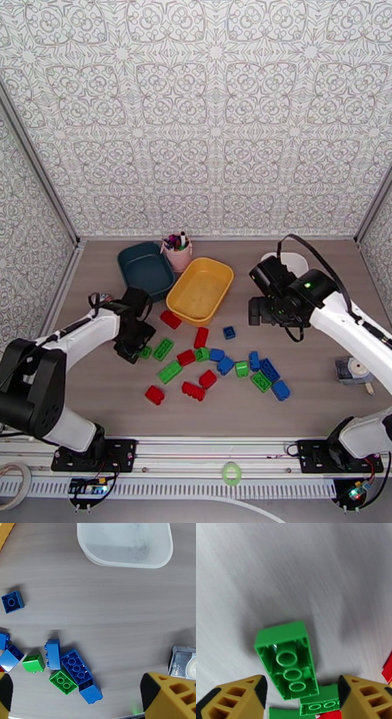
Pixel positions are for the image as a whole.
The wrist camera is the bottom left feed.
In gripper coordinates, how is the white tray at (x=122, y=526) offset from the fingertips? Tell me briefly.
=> Move 0.083 m right, 0.095 m up and 0.259 m forward.
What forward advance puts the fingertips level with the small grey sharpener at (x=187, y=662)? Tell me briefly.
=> Something like 0.097 m.
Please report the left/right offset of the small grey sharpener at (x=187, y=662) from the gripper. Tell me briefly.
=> About 0.200 m right, I think.
